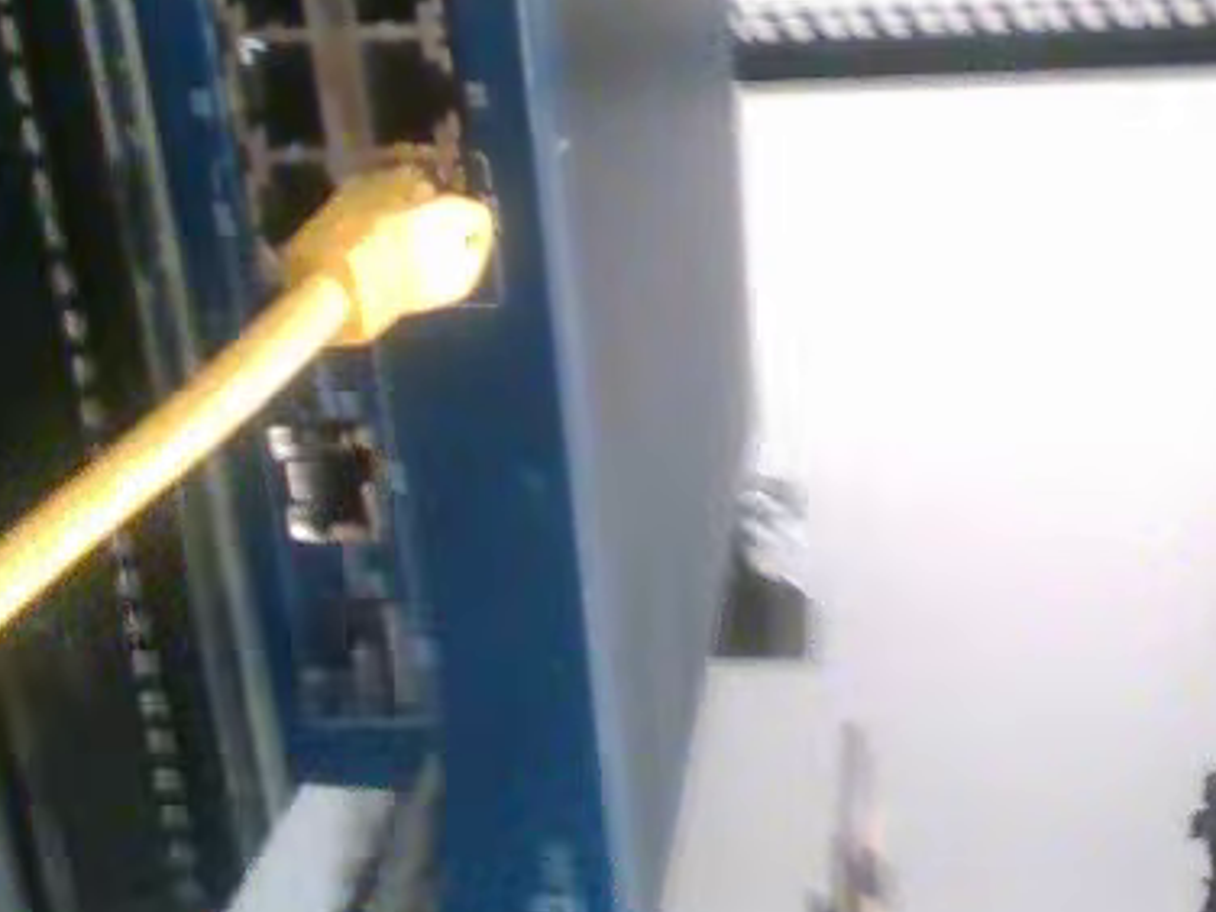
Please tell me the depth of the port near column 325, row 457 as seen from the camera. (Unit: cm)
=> 23.7
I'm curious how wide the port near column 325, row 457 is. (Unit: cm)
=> 1.1
